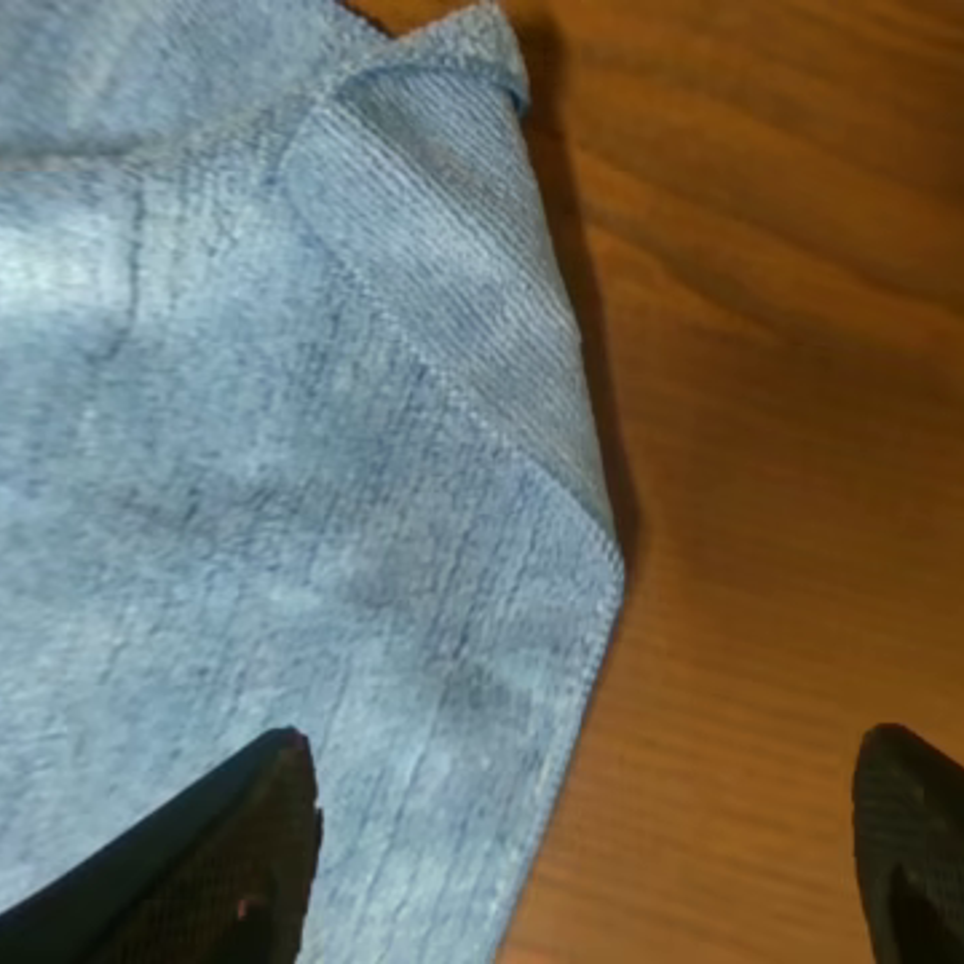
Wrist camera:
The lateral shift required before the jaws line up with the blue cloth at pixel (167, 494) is 9.2 cm to the left.
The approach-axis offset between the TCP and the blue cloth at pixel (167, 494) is 10.3 cm.
